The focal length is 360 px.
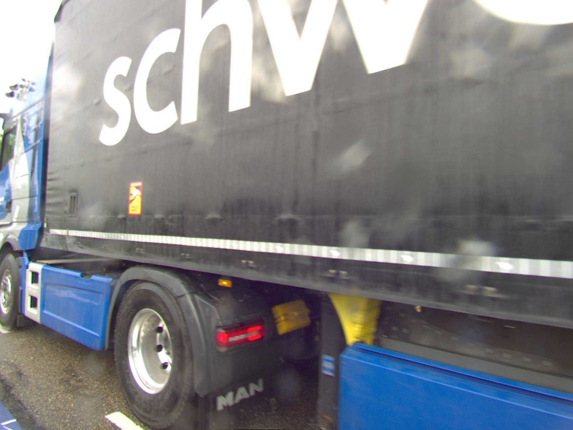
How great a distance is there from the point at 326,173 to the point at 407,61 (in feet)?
1.80

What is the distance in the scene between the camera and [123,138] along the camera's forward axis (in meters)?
2.75

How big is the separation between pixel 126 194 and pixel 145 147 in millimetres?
438

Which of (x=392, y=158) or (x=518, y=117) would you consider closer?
(x=518, y=117)

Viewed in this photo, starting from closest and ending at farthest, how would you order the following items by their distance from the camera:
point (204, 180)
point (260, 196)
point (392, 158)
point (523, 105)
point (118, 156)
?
point (523, 105) → point (392, 158) → point (260, 196) → point (204, 180) → point (118, 156)

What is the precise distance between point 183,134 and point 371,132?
1.35 m

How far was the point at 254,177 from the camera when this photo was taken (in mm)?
1901

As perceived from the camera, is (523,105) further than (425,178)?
No

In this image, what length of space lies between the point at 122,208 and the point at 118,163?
14.4 inches

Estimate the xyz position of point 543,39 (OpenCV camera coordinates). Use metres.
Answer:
(0.83, -0.55, 1.21)

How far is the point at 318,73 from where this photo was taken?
1739 mm

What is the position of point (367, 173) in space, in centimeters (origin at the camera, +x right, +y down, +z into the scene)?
(35, -18, 158)

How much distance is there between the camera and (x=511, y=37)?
4.19 ft

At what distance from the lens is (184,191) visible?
2.36m

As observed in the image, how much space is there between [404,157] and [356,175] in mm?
213

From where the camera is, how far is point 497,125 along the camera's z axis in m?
1.29

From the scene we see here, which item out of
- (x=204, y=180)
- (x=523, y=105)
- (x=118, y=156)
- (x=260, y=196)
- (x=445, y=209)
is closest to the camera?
(x=523, y=105)

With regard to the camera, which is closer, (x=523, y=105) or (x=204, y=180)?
(x=523, y=105)

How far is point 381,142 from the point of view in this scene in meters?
1.51

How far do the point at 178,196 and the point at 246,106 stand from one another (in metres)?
0.77

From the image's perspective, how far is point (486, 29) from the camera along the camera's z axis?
134 centimetres

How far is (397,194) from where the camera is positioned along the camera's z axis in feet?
4.92

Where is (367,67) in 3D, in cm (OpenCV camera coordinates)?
(35, -62, 158)
